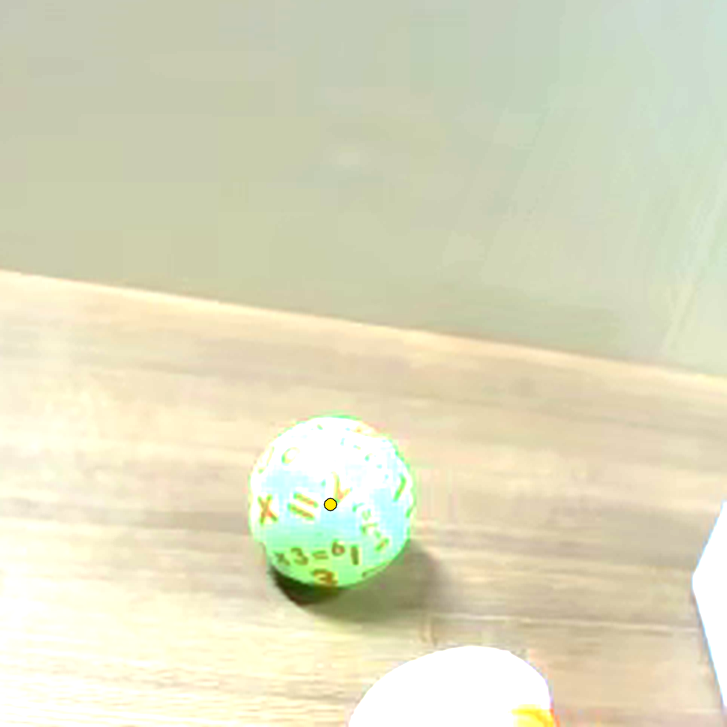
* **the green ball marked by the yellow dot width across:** 60 mm
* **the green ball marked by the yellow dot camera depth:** 353 mm
